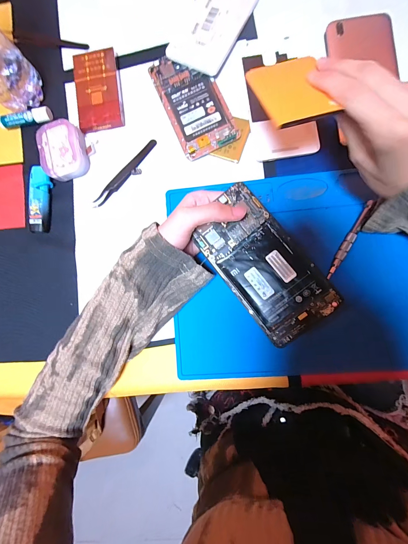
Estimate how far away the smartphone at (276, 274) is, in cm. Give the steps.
Opposite edges: (217, 197), (317, 323)
Physical span across the view ≈ 14.9 cm
Apparent span = sqrt((317 - 217)^2 + (323 - 197)^2) = 161 px
Focal length ≈ 250 px
Distance = focal length * physical span / apparent span = 250 * 14.9 / 161 = 23.1 cm
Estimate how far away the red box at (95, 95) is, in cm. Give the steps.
Opposite edges: (93, 51), (102, 130)
Physical span across the view ≈ 10.2 cm
Apparent span = sqrt((102 - 93)^2 + (130 - 51)^2) = 80 px
Distance = focal length * physical span / apparent span = 250 * 10.2 / 80 = 31.9 cm
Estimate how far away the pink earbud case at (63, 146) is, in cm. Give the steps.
Opposite edges: (63, 118), (63, 181)
Physical span across the view ≈ 7.8 cm
Apparent span = 181 - 118 = 63 px
Distance = focal length * physical span / apparent span = 250 * 7.8 / 63 = 31.0 cm
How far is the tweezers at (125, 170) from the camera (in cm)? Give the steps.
Opposite edges: (93, 206), (156, 143)
Physical span across the view ≈ 11.1 cm
Apparent span = sqrt((156 - 93)^2 + (206 - 143)^2) = 89 px
Distance = focal length * physical span / apparent span = 250 * 11.1 / 89 = 31.2 cm
